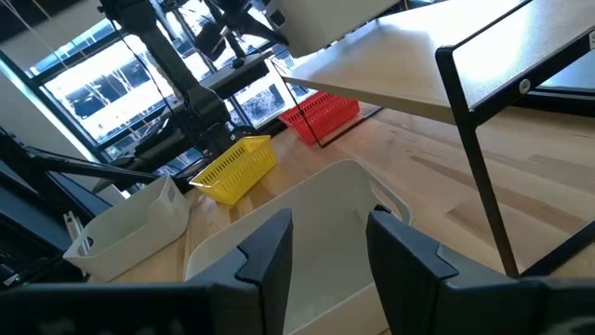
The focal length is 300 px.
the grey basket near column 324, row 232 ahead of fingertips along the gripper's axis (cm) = 20
